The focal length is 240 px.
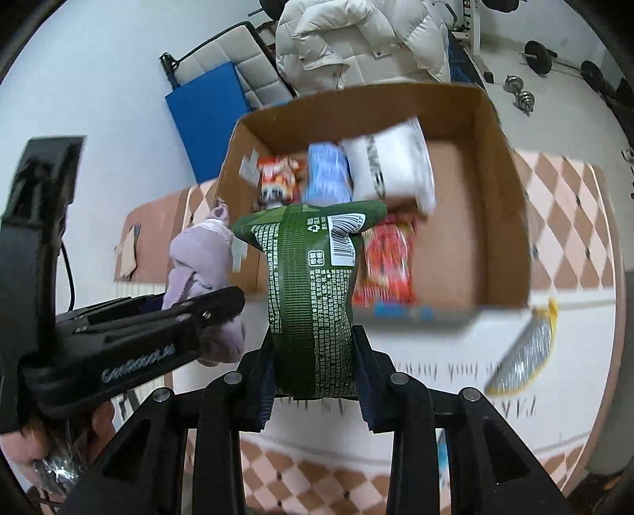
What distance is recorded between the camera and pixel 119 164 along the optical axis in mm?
535

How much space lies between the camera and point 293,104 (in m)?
0.264

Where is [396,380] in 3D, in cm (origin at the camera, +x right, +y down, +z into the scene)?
(2.7, 3.8, 7.4)

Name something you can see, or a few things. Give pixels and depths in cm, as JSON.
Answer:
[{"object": "green packet", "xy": [309, 285], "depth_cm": 10.1}]

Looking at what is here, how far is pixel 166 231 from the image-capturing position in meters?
0.484

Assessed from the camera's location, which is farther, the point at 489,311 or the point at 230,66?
the point at 230,66

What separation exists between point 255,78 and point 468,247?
899 millimetres

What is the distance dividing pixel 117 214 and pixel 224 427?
807mm

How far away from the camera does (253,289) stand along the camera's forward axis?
35.2cm

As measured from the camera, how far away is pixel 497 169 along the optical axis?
0.641 ft

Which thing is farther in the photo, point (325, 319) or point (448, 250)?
point (448, 250)

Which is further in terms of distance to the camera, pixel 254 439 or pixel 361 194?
pixel 254 439

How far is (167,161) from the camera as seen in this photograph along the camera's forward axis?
71.7cm

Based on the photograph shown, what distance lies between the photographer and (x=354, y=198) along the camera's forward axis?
0.936ft

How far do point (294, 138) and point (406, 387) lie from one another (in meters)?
0.363

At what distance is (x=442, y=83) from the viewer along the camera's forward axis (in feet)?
0.624

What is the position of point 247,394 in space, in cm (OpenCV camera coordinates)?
(-2.3, 4.2, 7.3)

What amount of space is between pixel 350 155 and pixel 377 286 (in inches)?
6.43
